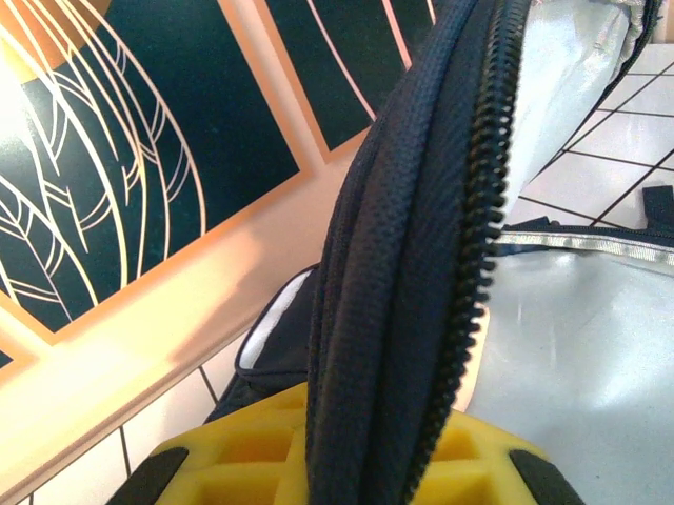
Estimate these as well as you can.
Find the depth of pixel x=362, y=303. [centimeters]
5 cm
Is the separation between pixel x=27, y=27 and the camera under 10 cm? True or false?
False
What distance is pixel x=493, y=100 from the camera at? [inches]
2 in
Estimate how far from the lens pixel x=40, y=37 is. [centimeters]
33 cm
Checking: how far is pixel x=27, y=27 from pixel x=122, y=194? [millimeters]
146 mm
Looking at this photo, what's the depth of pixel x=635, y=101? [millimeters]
536 mm
